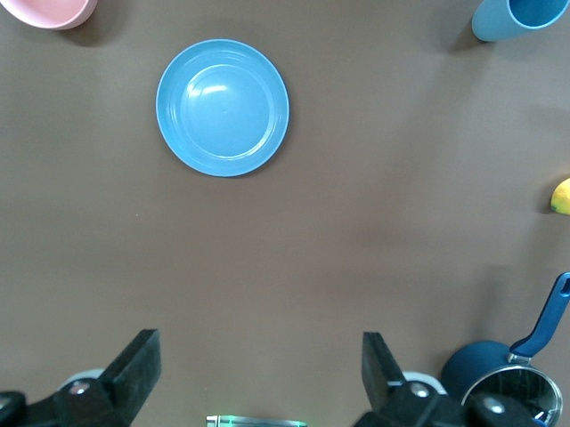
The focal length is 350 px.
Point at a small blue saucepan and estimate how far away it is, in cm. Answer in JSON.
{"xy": [513, 374], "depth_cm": 56.0}
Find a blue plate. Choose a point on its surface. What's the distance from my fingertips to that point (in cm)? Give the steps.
Where the fingertips would meet: pixel (264, 340), depth: about 16.4 cm
Blue plate: pixel (223, 107), depth: about 53.2 cm
Forward = object depth - fingertip depth = 53.2 - 16.4 = 36.8 cm
Right of the fingertips: about -8.7 cm
Down from the fingertips: about -22.6 cm
Straight-line distance = sqrt(forward^2 + right^2 + down^2) = sqrt(36.8^2 + (-8.7)^2 + (-22.6)^2) = 44.1 cm
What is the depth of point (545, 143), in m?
0.56
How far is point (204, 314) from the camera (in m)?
0.61
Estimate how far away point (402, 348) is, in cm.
63.0
